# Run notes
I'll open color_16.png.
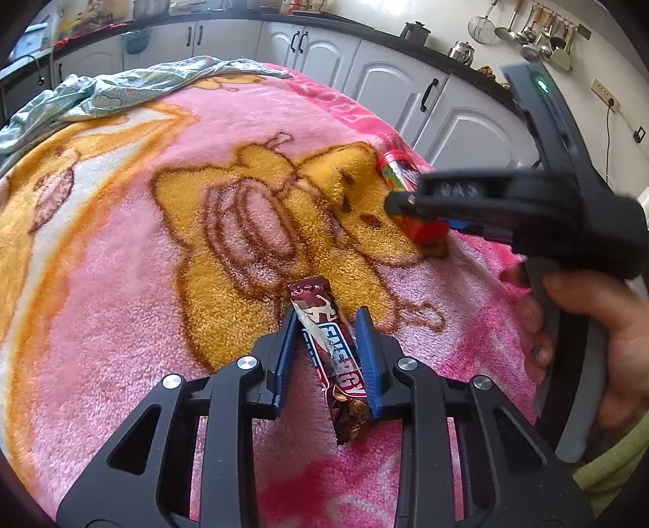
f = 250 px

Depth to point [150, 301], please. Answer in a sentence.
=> It's 101 mm away.
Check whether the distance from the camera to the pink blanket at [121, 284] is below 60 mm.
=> no
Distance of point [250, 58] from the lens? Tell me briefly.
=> Roughly 1144 mm from the viewpoint.
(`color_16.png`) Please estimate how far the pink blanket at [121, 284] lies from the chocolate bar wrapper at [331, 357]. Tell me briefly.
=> 115 mm
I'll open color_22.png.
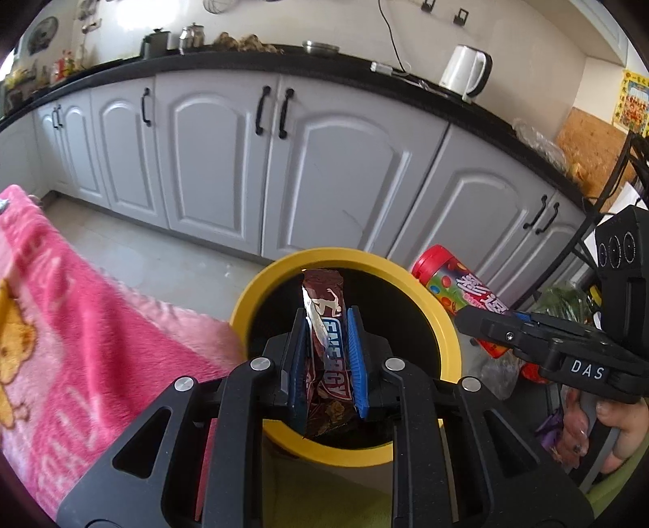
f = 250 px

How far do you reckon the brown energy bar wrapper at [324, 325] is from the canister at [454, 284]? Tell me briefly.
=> Approximately 95 mm.
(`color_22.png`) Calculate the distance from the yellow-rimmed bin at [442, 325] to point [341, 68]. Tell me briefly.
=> approx 500 mm
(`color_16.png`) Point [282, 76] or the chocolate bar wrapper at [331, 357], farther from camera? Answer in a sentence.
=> Point [282, 76] is further.
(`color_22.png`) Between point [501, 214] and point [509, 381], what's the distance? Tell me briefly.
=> ~585 mm
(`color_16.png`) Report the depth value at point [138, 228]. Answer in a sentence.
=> It's about 122 mm away.
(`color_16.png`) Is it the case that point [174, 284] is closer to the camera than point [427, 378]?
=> no
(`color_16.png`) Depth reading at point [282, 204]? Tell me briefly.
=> 163 mm, roughly.
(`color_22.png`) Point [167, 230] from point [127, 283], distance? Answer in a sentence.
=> That's roughly 281 mm.
